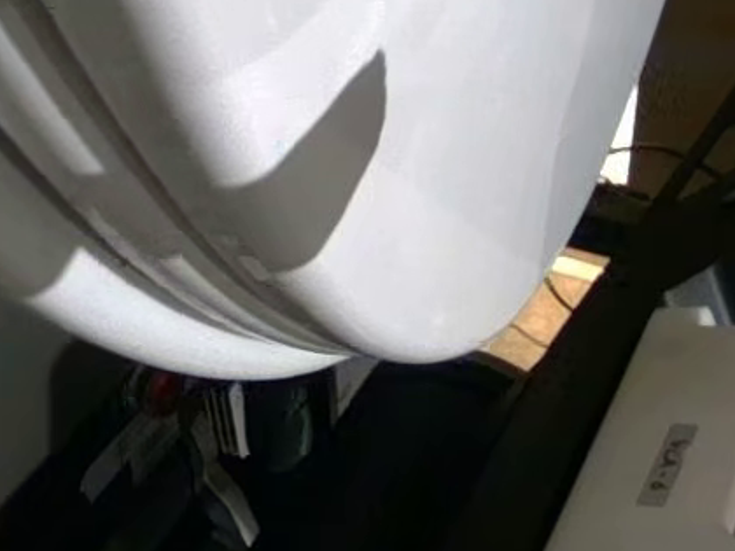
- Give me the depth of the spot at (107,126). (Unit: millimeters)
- Approx. 142 mm.
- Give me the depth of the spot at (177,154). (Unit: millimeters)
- Approx. 146 mm.
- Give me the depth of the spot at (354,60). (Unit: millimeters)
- Approx. 169 mm.
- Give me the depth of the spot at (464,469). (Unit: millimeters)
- Approx. 475 mm.
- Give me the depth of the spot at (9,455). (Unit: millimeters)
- Approx. 432 mm.
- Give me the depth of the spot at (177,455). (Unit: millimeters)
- Approx. 630 mm.
